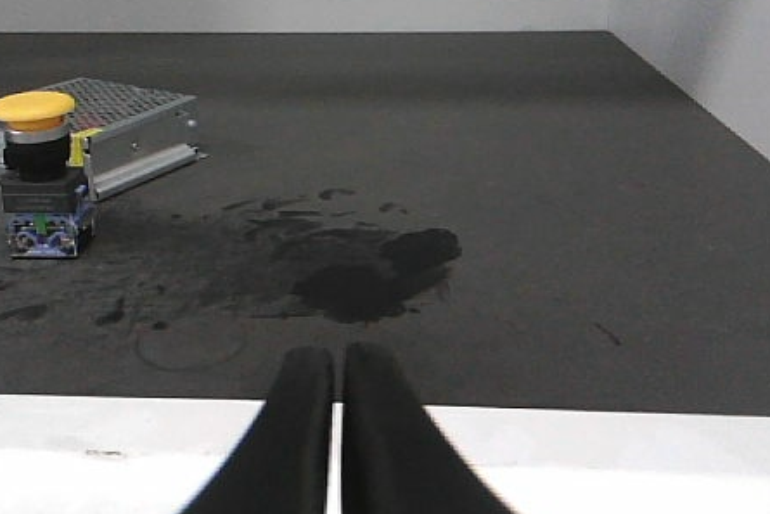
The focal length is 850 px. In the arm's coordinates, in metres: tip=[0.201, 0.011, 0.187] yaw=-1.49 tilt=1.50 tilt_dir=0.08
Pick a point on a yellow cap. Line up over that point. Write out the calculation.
Yellow cap: at (35, 109)
Spot straight below the gripper: below the picture
Error right in the picture ≈ -0.135 m
Error up in the picture ≈ 0.281 m
Picture right, in the arm's axes = (cos(yaw), sin(yaw)) = (cos(-1.49), sin(-1.49)) = (0.081, -0.997)
Picture up, in the arm's axes = (-sin(yaw), cos(yaw)) = (0.997, 0.081)
Move = error right × picture right + error up × picture up = -0.135 × (0.081, -0.997) + 0.281 × (0.997, 0.081) = (0.269, 0.157) m
Target = tip + move = (0.201, 0.011) + (0.269, 0.157) = (0.470, 0.168) m
Distance to move = √(0.269² + 0.157²) = 0.311 m
Lined up to begin with (within 0.02 m)? 0.311 ≥ 0.02, so no
